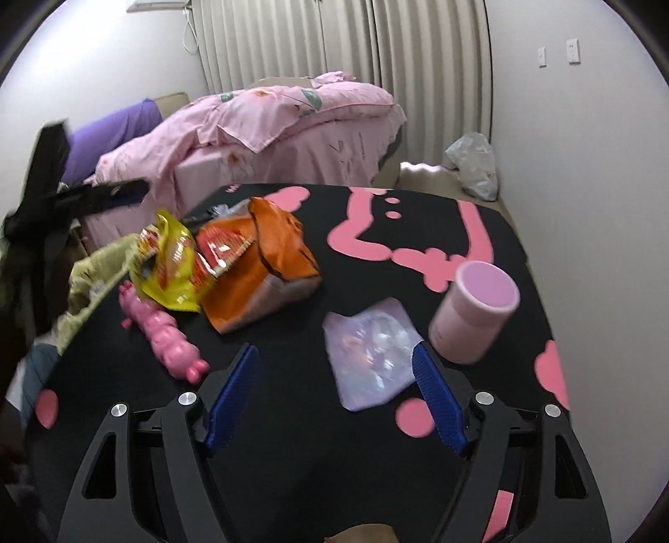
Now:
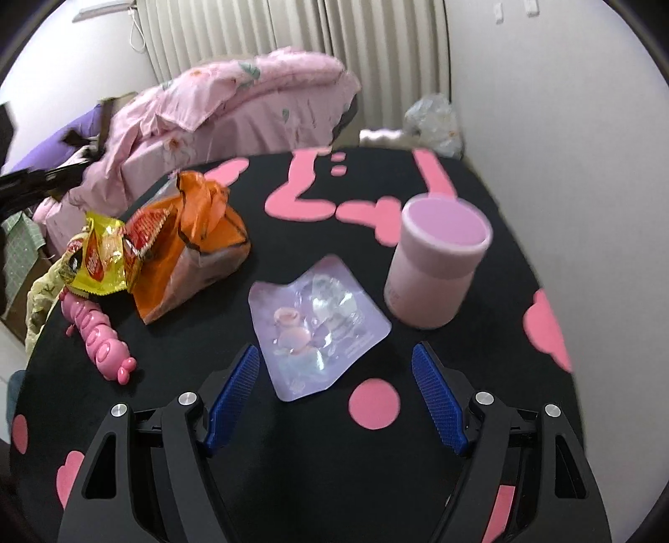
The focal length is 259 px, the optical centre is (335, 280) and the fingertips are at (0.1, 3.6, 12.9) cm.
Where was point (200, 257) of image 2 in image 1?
[282, 284]
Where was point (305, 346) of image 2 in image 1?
[366, 369]
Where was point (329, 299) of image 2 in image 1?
[387, 333]
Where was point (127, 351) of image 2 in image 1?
[198, 354]
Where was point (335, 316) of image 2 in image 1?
[392, 347]
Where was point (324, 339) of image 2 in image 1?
[382, 365]
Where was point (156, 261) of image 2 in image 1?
[231, 278]
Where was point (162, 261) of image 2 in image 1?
[240, 280]
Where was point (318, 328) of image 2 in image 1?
[378, 355]
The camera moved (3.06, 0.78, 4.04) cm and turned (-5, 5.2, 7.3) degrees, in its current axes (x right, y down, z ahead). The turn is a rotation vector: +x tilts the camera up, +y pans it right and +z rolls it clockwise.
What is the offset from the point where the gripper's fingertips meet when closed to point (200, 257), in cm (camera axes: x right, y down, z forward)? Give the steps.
Same point in image 1: (282, 284)
Lens distortion: too large to triangulate
Estimated depth: about 16.0 cm
Right of the camera: about -9.2 cm
Down from the camera: about -1.6 cm
Offset = (right, down, depth) - fingertips = (-9.2, -1.6, 16.0) - (0.1, 3.6, 12.9) = (-9.3, -5.2, 3.1) cm
Between the fingers? no
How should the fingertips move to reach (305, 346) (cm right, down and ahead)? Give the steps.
Same point in image 1: (366, 369)
Lens distortion: too large to triangulate
Estimated depth: about 14.1 cm
Right of the camera = (x - centre x) * depth / focal length = (305 - 335) * 14.1 / 259 = -1.6 cm
Down from the camera = (y - centre y) * depth / focal length = (346 - 280) * 14.1 / 259 = 3.6 cm
Offset = (right, down, depth) - fingertips = (-1.6, 3.6, 14.1) - (0.1, 3.6, 12.9) = (-1.7, 0.0, 1.2) cm
Between the fingers? maybe
